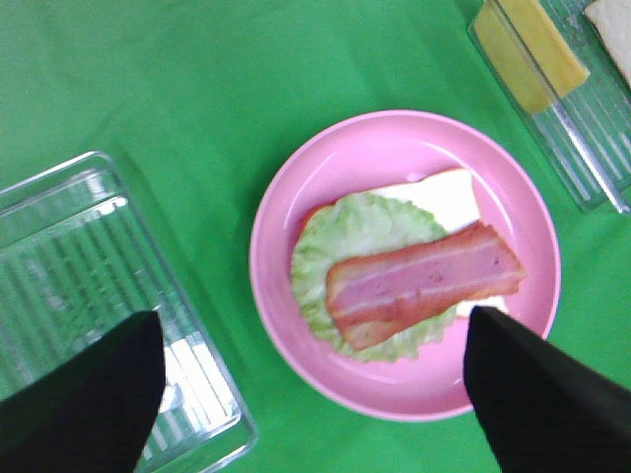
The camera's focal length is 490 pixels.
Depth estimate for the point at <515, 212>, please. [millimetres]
approx. 348 mm
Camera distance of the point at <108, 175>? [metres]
approx. 0.311 m
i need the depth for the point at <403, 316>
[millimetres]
approx. 314 mm
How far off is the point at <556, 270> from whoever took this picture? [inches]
approx. 13.1 in
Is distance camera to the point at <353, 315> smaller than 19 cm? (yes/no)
no
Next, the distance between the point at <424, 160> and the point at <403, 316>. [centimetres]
approx. 11.3 cm
